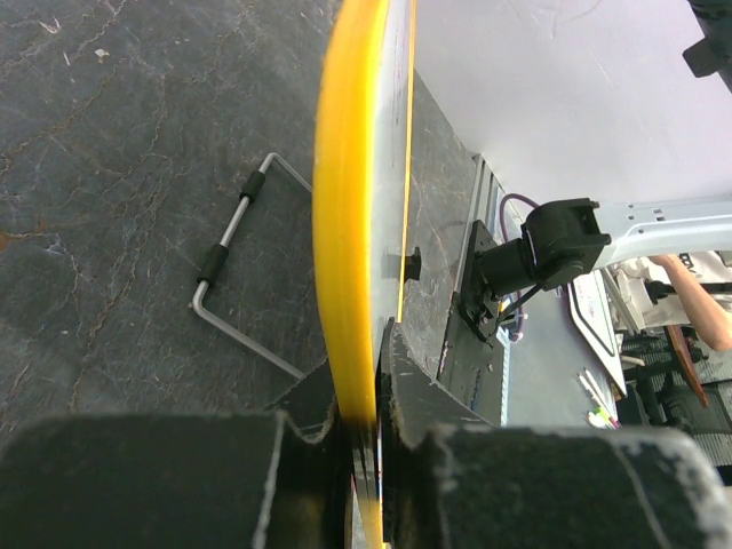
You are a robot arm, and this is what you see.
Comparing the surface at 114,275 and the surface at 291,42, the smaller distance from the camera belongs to the surface at 114,275.
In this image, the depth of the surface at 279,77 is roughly 394 millimeters.
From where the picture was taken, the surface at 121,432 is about 28 millimeters away.
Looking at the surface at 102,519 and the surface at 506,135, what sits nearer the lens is the surface at 102,519.
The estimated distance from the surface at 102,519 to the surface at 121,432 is 5 millimeters.
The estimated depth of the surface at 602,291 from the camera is 1215 millimeters.
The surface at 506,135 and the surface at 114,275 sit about 700 millimeters from each other.
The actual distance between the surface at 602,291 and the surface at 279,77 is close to 1105 millimeters.
